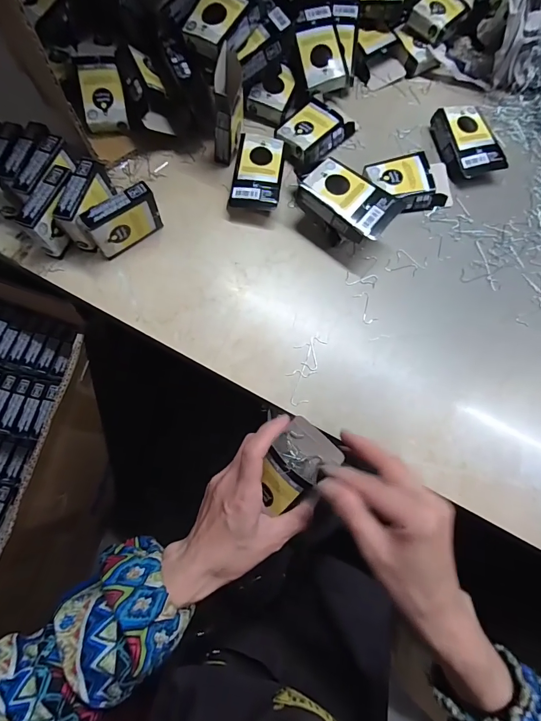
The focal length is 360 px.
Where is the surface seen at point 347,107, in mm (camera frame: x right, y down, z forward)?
(98, -321, 471)

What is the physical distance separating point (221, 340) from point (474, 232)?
1.045 ft

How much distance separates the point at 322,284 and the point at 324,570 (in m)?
0.392

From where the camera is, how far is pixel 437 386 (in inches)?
14.75

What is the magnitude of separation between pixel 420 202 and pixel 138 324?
345mm

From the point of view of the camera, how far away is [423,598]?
0.246m

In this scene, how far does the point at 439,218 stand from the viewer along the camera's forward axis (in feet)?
1.420

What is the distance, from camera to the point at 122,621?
260mm

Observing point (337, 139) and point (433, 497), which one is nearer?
point (433, 497)

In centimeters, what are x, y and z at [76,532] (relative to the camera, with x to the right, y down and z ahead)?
(-30.4, 27.0, 55.9)

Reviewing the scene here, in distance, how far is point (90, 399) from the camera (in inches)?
19.34

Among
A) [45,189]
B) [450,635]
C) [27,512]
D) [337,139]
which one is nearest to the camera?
[450,635]

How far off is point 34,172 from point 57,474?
13.23 inches

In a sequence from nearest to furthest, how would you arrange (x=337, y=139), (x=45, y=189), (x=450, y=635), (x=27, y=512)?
1. (x=450, y=635)
2. (x=45, y=189)
3. (x=27, y=512)
4. (x=337, y=139)

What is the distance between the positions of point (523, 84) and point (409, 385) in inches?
17.28

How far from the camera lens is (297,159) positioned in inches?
17.10

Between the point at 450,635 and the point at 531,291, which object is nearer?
the point at 450,635

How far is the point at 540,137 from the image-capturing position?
0.473m

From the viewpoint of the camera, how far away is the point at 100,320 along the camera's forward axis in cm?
45.7

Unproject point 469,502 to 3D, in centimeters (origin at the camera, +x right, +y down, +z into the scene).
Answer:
(18.6, 13.3, 34.3)

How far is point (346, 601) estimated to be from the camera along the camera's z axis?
482 millimetres

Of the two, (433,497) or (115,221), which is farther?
(115,221)

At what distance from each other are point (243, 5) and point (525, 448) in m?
0.531
